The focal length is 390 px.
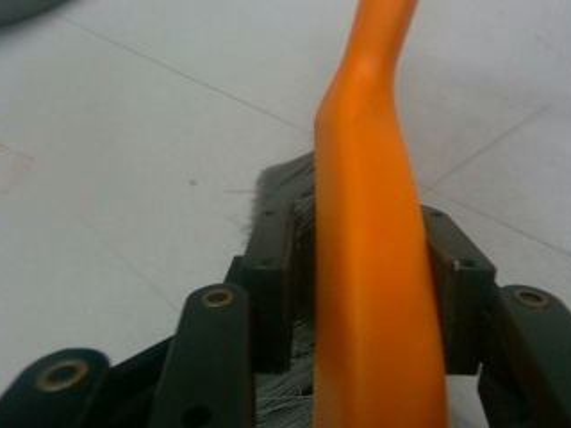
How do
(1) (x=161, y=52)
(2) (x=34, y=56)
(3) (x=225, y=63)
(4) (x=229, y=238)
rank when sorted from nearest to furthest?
(4) (x=229, y=238), (3) (x=225, y=63), (1) (x=161, y=52), (2) (x=34, y=56)

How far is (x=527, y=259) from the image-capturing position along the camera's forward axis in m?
0.121

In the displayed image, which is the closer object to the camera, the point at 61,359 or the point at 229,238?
the point at 61,359

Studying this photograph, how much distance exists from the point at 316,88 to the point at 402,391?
0.149 m

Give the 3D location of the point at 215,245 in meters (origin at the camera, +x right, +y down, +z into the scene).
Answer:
(-0.029, 0.013, 0.162)

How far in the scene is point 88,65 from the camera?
253 mm

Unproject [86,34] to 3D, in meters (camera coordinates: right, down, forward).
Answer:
(-0.134, -0.121, 0.271)

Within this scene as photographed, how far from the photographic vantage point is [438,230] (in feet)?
0.277

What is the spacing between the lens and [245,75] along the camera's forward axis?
203 mm

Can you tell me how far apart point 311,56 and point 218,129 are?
59 mm

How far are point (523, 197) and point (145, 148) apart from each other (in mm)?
172

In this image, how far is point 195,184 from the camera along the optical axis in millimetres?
180

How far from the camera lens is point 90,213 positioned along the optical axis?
19.3 centimetres

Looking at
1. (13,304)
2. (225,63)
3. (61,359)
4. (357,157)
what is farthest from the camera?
(225,63)

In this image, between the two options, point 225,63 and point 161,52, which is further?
point 161,52

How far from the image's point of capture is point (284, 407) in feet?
0.343

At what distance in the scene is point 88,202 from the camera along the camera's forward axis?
0.196 meters

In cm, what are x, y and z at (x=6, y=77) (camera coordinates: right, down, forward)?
(-18.9, -9.3, 27.7)

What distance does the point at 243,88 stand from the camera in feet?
0.652

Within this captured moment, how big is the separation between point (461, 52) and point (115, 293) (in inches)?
7.17

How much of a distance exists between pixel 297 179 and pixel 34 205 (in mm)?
140

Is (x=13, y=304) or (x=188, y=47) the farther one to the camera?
(x=188, y=47)

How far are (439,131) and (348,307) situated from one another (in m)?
0.107
